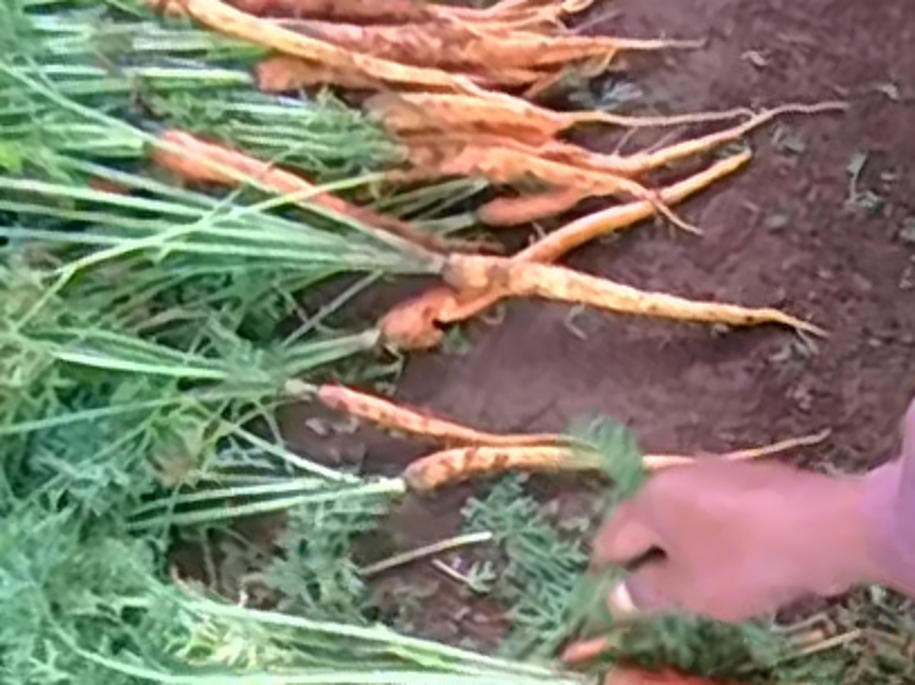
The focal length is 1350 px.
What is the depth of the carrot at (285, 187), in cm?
73.6
